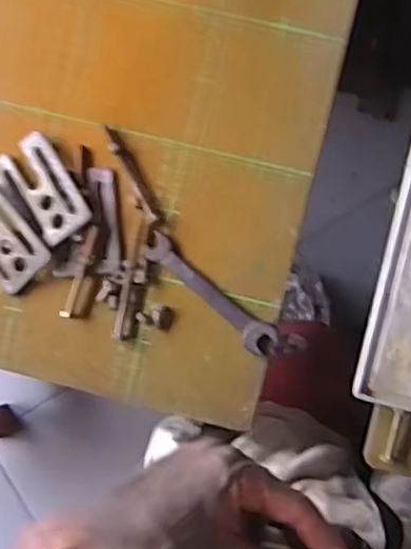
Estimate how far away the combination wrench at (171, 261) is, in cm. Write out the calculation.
Edge pixels: (148, 243), (274, 349)
Actual size parallel to the image plane ≈ 12.5 cm
Size in the image = sqrt((274 - 148)^2 + (349 - 243)^2) = 165 px
Focal length ≈ 680 px
Distance from the camera = focal length * actual size / size in the image = 680 * 12.5 / 165 = 51.5 cm
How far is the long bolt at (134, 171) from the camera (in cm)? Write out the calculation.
Edge pixels: (107, 126), (158, 223)
Actual size parallel to the image plane ≈ 8.4 cm
Size in the image = sqrt((158 - 107)^2 + (223 - 126)^2) = 110 px
Distance from the camera = focal length * actual size / size in the image = 680 * 8.4 / 110 = 51.9 cm
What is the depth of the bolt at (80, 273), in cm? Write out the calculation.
Edge pixels: (97, 227), (66, 318)
Actual size parallel to the image plane ≈ 7.4 cm
Size in the image = sqrt((97 - 66)^2 + (318 - 227)^2) = 96 px
Distance from the camera = focal length * actual size / size in the image = 680 * 7.4 / 96 = 52.4 cm
